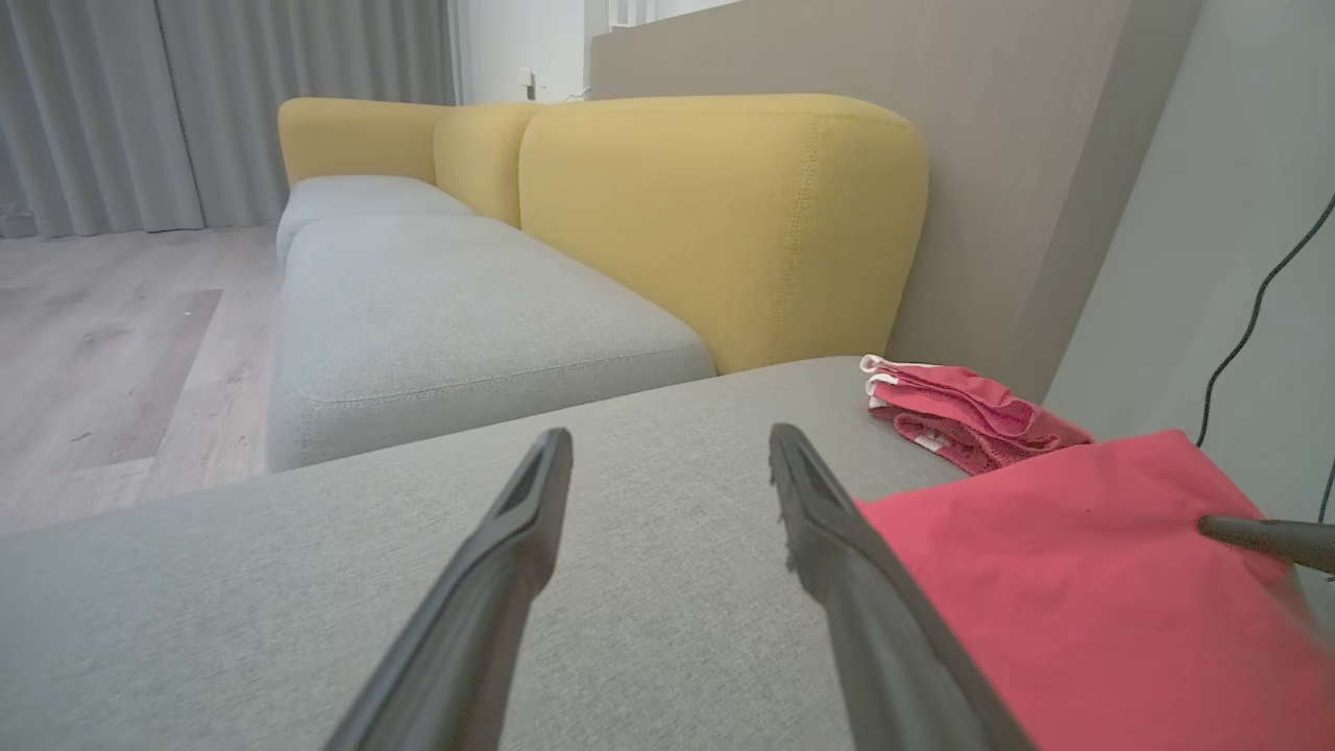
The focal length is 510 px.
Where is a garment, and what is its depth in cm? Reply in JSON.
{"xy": [952, 410], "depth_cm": 39.9}
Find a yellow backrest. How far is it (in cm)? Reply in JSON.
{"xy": [738, 201], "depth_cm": 73.7}
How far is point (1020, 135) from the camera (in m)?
0.695
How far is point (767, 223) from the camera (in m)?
0.703
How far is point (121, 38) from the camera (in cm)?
225.7
